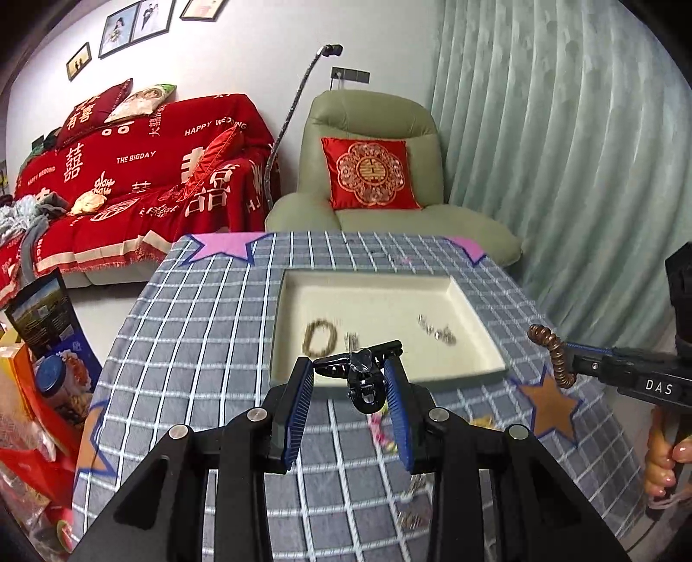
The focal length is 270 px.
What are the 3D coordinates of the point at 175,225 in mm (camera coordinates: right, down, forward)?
(-674, -274, 854)

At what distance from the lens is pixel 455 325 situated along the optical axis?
1.295 ft

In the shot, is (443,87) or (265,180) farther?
(443,87)

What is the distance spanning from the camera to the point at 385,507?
7.26 inches

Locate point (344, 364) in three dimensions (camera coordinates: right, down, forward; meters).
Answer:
(-0.002, 0.033, 0.125)

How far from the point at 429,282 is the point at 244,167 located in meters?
0.80

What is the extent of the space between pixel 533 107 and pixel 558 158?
0.866 feet

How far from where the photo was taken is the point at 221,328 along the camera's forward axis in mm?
336

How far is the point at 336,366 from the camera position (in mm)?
127

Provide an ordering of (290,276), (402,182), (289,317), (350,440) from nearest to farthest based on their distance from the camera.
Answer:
(350,440) < (289,317) < (290,276) < (402,182)

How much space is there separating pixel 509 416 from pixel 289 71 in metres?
1.92

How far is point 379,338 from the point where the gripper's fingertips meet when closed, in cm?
22.7

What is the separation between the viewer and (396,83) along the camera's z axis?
4.576 ft

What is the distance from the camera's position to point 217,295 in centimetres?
38.9

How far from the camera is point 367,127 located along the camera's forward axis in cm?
116.2

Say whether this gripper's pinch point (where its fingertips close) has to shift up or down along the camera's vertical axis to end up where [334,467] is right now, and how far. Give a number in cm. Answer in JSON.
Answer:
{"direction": "down", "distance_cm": 12.7}

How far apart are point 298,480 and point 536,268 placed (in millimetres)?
1061

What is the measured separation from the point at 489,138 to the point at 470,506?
1419 millimetres

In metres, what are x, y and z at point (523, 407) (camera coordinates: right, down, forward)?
(0.232, 0.148, 0.278)

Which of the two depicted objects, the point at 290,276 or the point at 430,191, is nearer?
the point at 290,276

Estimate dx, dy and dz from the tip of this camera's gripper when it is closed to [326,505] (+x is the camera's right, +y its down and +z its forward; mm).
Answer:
(-20, 151, 52)

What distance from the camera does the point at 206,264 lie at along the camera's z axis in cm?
45.2

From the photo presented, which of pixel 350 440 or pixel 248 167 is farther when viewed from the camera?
pixel 248 167

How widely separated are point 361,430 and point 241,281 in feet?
1.01

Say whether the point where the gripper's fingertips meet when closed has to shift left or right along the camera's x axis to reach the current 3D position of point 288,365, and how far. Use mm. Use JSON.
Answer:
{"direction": "left", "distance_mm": 71}

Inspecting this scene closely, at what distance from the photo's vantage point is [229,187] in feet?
2.68

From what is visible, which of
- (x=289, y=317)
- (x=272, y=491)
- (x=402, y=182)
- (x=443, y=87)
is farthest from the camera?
(x=443, y=87)
